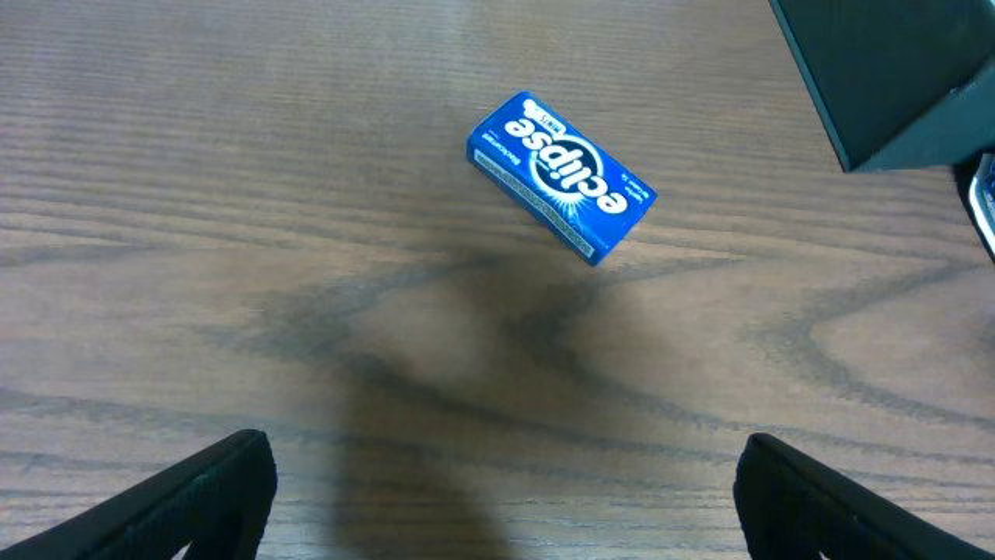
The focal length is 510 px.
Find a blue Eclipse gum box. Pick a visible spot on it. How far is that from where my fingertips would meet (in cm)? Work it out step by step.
Where the fingertips would meet: at (496, 460), depth: about 9.5 cm
Blue Eclipse gum box: at (554, 171), depth: about 20.9 cm
Forward = object depth - fingertip depth = 20.9 - 9.5 = 11.4 cm
Right of the fingertips: about 2.3 cm
Down from the fingertips: about -7.9 cm
Total distance = sqrt(forward^2 + right^2 + down^2) = sqrt(11.4^2 + 2.3^2 + (-7.9)^2) = 14.1 cm
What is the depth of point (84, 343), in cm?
19.4
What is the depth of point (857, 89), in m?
0.235
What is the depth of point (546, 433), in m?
0.194
